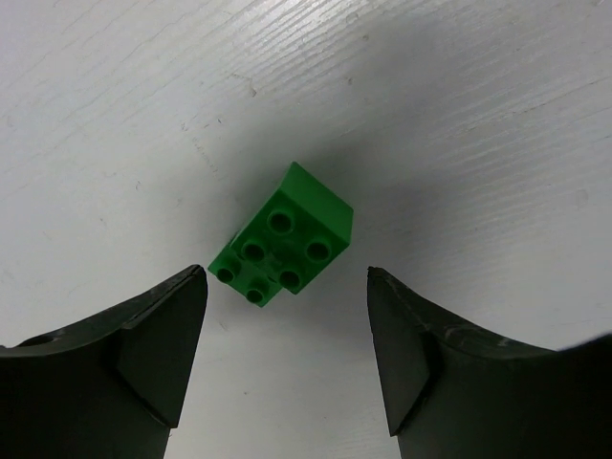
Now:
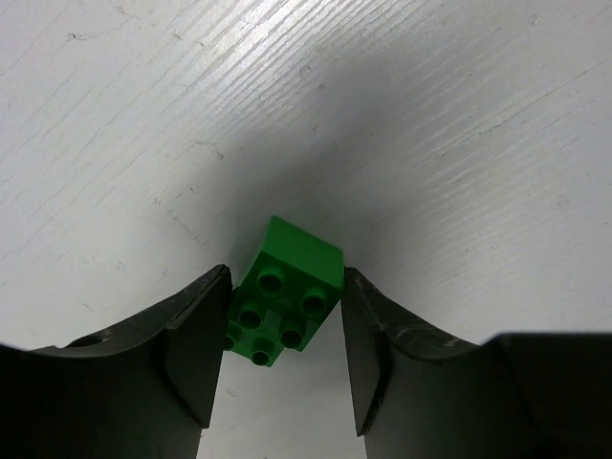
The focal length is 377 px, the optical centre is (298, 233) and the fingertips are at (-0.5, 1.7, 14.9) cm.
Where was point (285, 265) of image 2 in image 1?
[298, 208]
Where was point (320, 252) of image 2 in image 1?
[333, 204]
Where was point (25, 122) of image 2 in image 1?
[68, 25]
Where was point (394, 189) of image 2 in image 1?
[417, 155]
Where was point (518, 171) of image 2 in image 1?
[544, 158]
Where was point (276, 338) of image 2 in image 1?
[275, 277]
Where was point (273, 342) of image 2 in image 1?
[270, 284]
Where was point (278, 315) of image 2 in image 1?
[282, 254]
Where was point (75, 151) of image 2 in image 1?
[112, 63]
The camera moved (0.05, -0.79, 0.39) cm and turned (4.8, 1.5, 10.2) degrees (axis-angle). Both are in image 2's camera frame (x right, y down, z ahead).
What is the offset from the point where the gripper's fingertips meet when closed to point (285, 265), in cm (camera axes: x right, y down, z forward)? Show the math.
Same point in image 1: (298, 208)
Lens distortion: small
Without the rotation = (298, 208) rotated by (-4.8, -1.5, -10.2) degrees = (287, 241)
Parallax in y = 241 − 265 = -24 px
Pixels from centre = 241 − 233 = 8 px
Depth = (focal length × move down − pixels from centre × move ahead) ÷ parallax = (377 × (-0.79) − 8 × 0.39) ÷ (-24) = (-297.83 − 3.12) ÷ (-24) = -300.95 ÷ (-24) = 12.5 cm
Right of the camera = (x − centre x) × depth ÷ focal length = (285 − 298) × 12.5 ÷ 377 = -0.4 cm
Down from the camera = (y − centre y) × depth ÷ focal length = (265 − 233) × 12.5 ÷ 377 = 1.1 cm
From the fingertips = (right, down, depth) − fingertips = (-0.4, 1.1, 12.5) − (-0.5, 1.7, 14.9) = (0.1, -0.6, -2.4) cm
Would closing now pinch that exact spot? no
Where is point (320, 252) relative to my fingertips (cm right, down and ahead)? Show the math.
Same point in image 1: (333, 204)
Lens distortion: small
Without the rotation = (333, 204) rotated by (-4.8, -1.5, -10.2) degrees = (320, 231)
Parallax in y = 231 − 252 = -21 px
Pixels from centre = 231 − 233 = -2 px
Depth = (focal length × move down − pixels from centre × move ahead) ÷ parallax = (377 × (-0.79) − (-2) × 0.39) ÷ (-21) = (-297.83 − (-0.78)) ÷ (-21) = -297.05 ÷ (-21) = 14.1 cm
Right of the camera = (x − centre x) × depth ÷ focal length = (320 − 298) × 14.1 ÷ 377 = 0.8 cm
Down from the camera = (y − centre y) × depth ÷ focal length = (252 − 233) × 14.1 ÷ 377 = 0.7 cm
From the fingertips = (right, down, depth) − fingertips = (0.8, 0.7, 14.1) − (-0.5, 1.7, 14.9) = (1.3, -1.0, -0.8) cm
Would closing now pinch that exact spot? maybe
